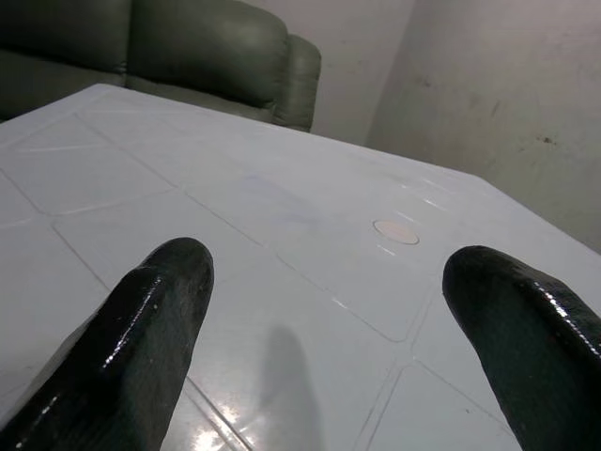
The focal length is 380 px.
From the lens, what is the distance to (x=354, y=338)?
22.4 centimetres

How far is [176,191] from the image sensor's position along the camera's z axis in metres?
0.338

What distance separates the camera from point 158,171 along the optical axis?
1.203ft

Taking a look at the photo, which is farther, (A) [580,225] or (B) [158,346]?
(A) [580,225]

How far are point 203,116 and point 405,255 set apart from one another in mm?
437

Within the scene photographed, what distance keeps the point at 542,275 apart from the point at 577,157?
98.8 centimetres

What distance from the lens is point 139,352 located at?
0.200 ft

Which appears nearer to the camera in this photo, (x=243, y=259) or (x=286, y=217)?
(x=243, y=259)

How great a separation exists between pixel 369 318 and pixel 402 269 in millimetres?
93

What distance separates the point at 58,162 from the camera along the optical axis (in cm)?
32.4

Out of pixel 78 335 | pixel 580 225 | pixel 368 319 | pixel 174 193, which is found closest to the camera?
pixel 78 335

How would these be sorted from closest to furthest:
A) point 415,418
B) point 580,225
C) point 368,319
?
point 415,418, point 368,319, point 580,225

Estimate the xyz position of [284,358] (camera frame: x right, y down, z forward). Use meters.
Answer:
(-0.012, 0.068, 0.194)

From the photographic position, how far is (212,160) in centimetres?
44.3

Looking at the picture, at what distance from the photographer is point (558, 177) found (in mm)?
903

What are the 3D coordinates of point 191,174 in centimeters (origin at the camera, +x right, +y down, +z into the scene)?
(-11.6, -4.9, 38.4)

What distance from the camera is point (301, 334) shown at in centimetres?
21.4

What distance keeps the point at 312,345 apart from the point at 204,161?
287 millimetres

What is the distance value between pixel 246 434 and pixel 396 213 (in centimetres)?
34.6

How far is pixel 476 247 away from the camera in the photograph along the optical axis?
0.096 metres

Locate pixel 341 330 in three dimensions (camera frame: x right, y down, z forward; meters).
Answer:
(0.020, 0.063, 0.228)

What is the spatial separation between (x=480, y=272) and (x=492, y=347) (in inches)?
0.64
